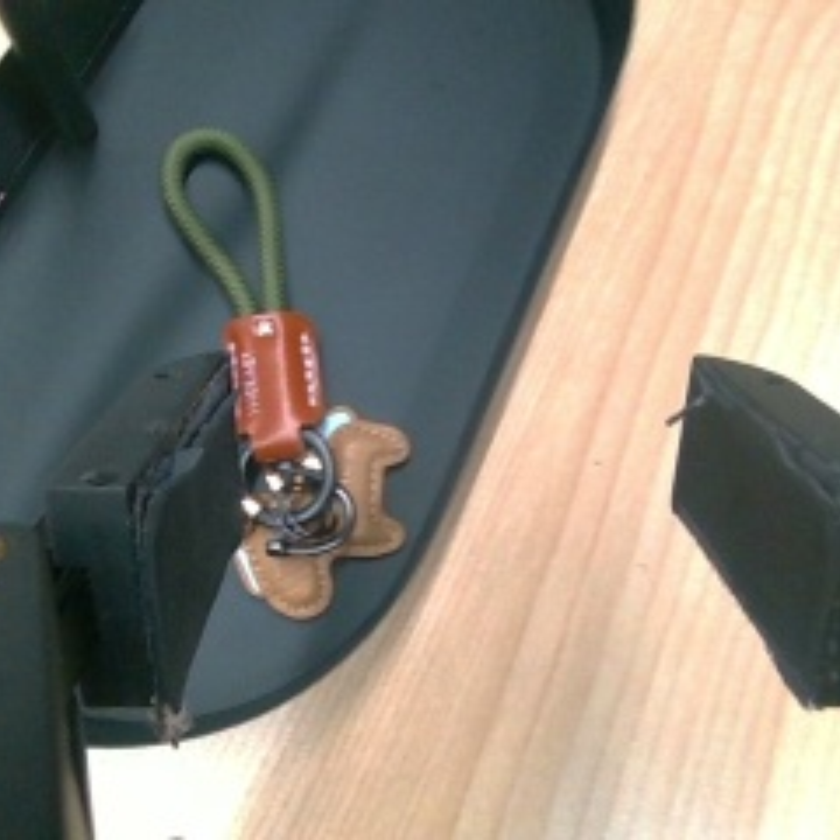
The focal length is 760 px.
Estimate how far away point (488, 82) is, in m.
0.247
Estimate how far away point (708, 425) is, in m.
0.101
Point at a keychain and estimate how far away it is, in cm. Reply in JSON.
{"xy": [313, 502], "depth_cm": 19.3}
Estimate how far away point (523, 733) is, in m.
0.201
